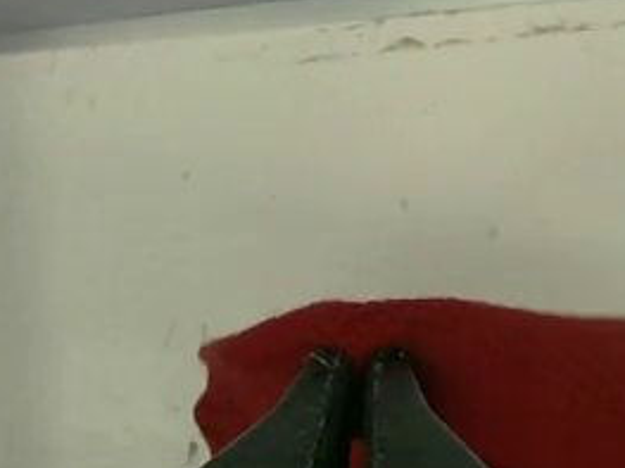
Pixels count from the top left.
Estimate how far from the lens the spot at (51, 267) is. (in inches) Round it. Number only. 18
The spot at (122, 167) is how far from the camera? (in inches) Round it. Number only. 18
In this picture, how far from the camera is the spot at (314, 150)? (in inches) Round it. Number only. 18
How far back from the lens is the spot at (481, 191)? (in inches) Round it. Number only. 17
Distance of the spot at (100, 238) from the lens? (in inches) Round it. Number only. 18
